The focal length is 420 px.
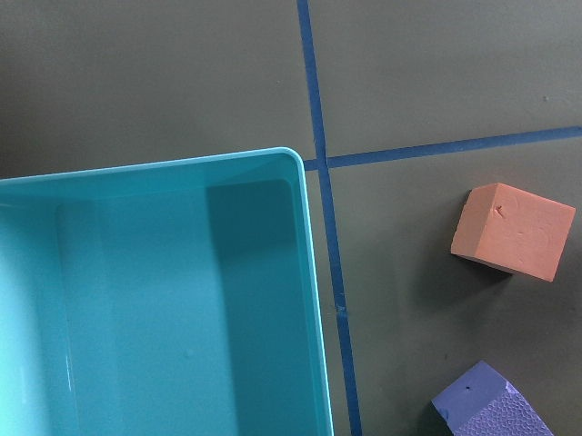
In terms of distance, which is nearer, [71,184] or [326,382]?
[326,382]

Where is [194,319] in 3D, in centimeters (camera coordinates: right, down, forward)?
(-8.9, 9.1, 38.8)

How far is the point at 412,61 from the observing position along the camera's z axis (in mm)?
386

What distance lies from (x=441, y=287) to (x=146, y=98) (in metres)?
0.321

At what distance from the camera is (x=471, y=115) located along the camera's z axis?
384 millimetres

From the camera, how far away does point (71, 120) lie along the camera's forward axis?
0.392 metres

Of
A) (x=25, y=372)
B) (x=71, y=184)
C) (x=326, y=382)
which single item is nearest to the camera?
(x=326, y=382)

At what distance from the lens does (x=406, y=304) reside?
0.386 m

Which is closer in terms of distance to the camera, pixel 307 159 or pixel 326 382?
pixel 326 382

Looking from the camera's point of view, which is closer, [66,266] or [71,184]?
[71,184]

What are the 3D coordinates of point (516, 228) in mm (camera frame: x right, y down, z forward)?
(174, 6, 325)

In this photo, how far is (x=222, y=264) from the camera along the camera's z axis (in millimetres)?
388

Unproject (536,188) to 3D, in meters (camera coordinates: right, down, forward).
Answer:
(0.222, -0.029, 0.383)

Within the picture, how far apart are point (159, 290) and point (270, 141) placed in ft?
0.560

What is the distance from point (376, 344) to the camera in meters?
0.386

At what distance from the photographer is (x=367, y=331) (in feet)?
1.268

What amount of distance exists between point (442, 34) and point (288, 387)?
35.1cm

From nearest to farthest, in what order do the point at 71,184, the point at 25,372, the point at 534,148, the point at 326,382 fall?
the point at 326,382
the point at 71,184
the point at 25,372
the point at 534,148

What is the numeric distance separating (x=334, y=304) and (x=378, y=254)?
6.1 centimetres

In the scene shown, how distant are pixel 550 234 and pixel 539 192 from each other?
0.073 metres

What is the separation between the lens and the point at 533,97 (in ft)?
1.257

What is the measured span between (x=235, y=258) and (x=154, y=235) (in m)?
0.078

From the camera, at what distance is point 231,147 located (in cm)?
38.9
